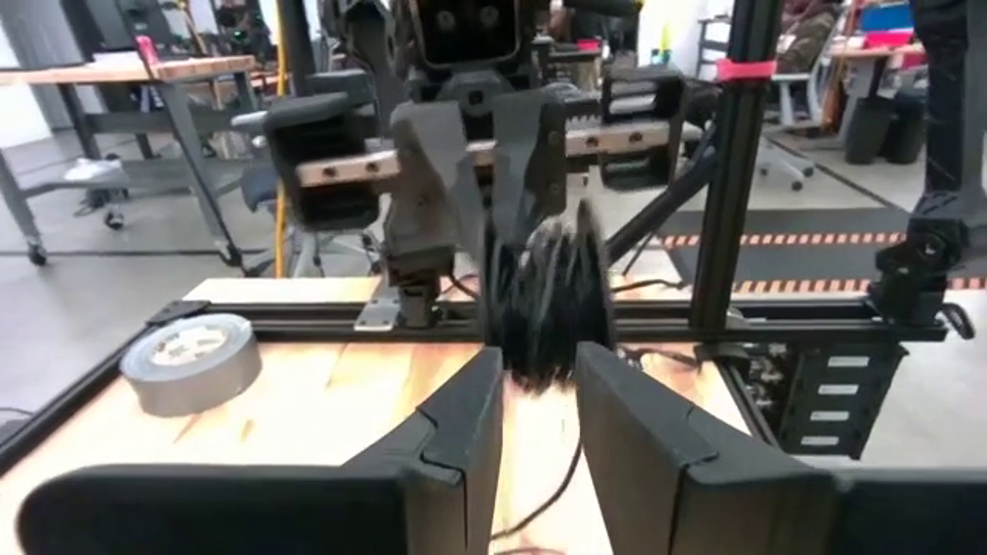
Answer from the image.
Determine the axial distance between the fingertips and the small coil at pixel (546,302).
1.5 inches
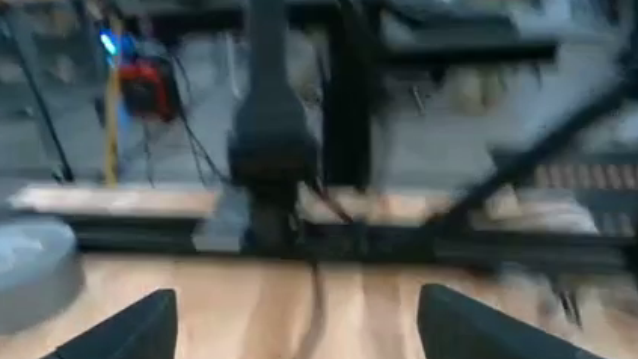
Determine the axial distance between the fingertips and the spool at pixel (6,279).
11.7 inches
